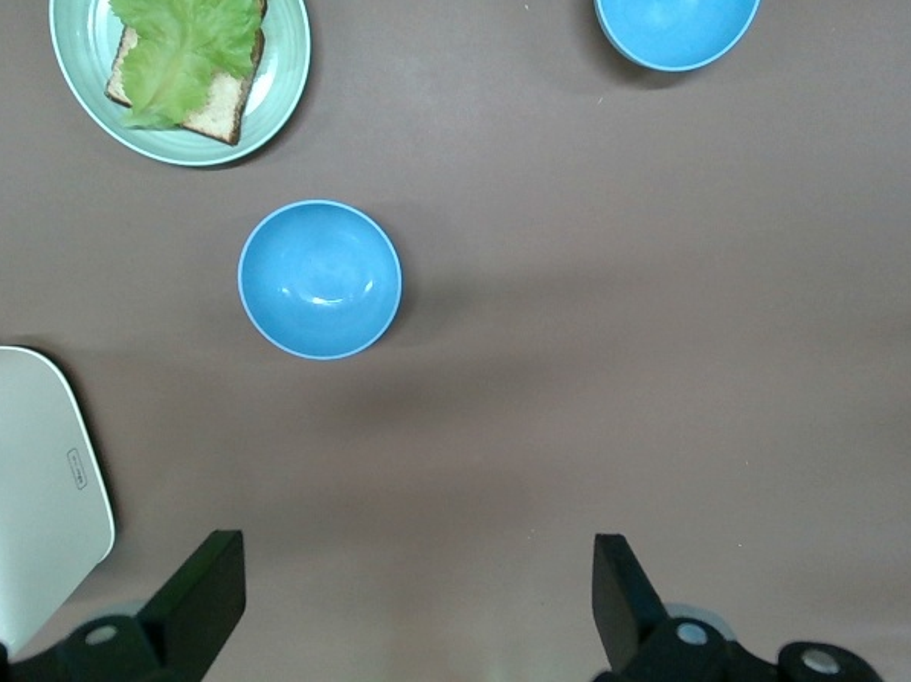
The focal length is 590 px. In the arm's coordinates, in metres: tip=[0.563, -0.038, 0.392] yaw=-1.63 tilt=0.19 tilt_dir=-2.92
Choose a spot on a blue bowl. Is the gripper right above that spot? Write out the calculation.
Blue bowl: pixel (318, 266)
Spot straight below the gripper: (425, 276)
Offset right in the image ≈ -0.093 m
Offset up in the image ≈ 0.017 m
Image right, in the arm's axes = (cos(yaw), sin(yaw)) = (cos(-1.63), sin(-1.63)) = (-0.059, -0.998)
Image up, in the arm's axes = (-sin(yaw), cos(yaw)) = (0.998, -0.059)
Move = offset right * image right + offset up * image up = -0.093 * (-0.059, -0.998) + 0.017 * (0.998, -0.059) = (0.022, 0.092) m
New position = tip + move = (0.563, -0.038) + (0.022, 0.092) = (0.585, 0.054) m
Distance to move = sqrt(0.022^2 + 0.092^2) = 0.095 m
Lined up (within 0.02 m)? 0.095 >= 0.02, so no
